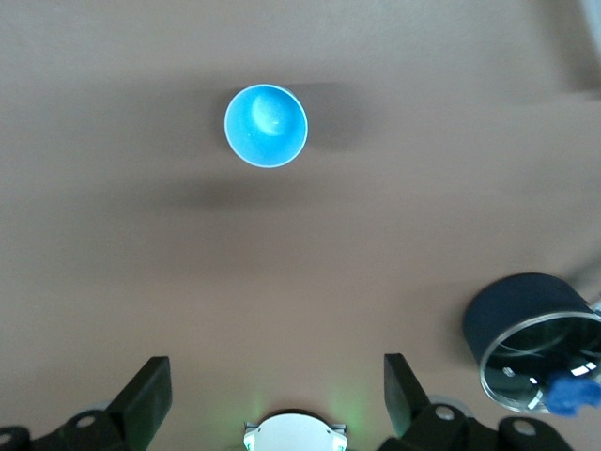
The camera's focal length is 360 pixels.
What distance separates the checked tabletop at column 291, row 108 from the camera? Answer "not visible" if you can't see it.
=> not visible
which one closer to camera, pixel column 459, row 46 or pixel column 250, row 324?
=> Pixel column 459, row 46
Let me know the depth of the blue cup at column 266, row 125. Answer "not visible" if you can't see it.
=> Roughly 40.4 cm
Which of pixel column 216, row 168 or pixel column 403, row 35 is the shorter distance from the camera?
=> Pixel column 403, row 35
